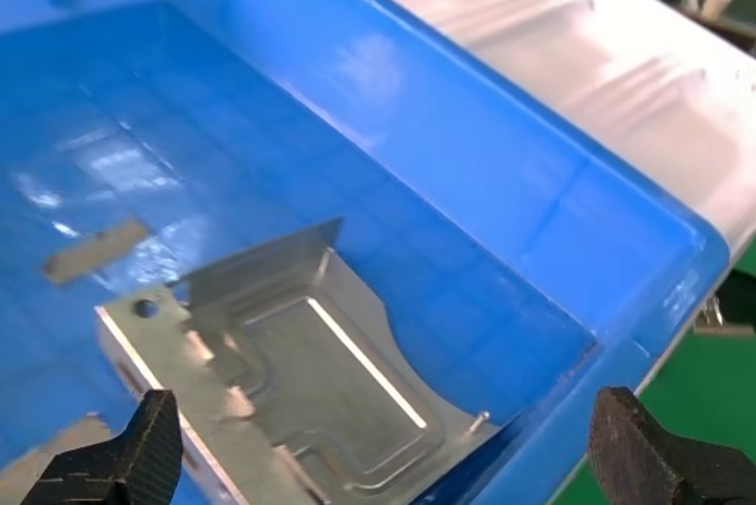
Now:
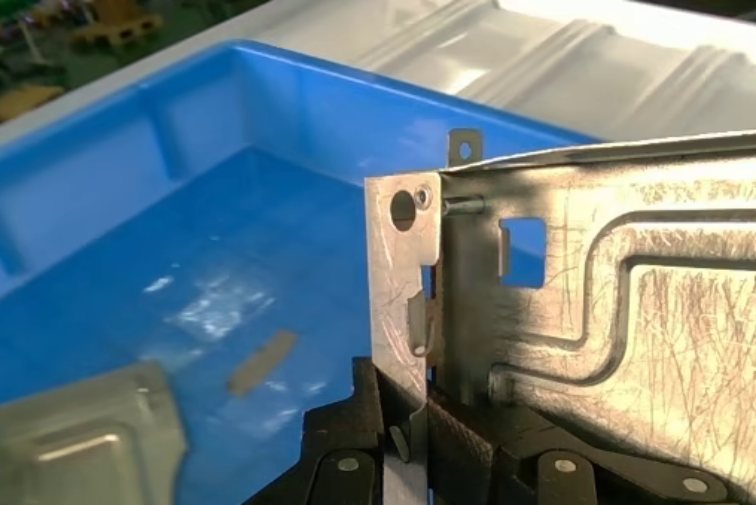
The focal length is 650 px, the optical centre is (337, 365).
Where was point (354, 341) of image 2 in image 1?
[215, 254]
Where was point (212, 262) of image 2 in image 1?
[72, 118]
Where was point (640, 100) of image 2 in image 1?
[597, 86]
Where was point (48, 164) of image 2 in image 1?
out of view
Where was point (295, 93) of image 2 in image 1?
out of view
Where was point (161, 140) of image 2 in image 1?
out of view
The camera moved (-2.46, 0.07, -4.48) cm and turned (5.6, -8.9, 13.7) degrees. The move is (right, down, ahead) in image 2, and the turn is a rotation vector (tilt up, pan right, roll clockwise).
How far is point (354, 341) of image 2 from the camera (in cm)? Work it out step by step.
Same point in image 1: (215, 254)
Lens distortion: small
Without the rotation = (215, 254) rotated by (-5.6, 8.9, -13.7) degrees = (303, 339)
Disparity in x = 303 - 354 = -51 px
Pixels from centre = 303 - 337 = -34 px
Depth = (focal length * move right - pixels from centre * move ahead) / disparity = (650 * (-2.46) - (-34) * (-4.48)) / (-51) = (-1599 - 152.32) / (-51) = -1751.32 / (-51) = 34.3 cm
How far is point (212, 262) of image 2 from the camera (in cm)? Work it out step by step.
Same point in image 1: (72, 118)
Lens distortion: small
Without the rotation = (72, 118) rotated by (-5.6, 8.9, -13.7) degrees = (149, 251)
Disparity in x = 149 - 212 = -63 px
Pixels from centre = 149 - 337 = -188 px
Depth = (focal length * move right - pixels from centre * move ahead) / disparity = (650 * (-2.46) - (-188) * (-4.48)) / (-63) = (-1599 - 842.24) / (-63) = -2441.24 / (-63) = 38.7 cm
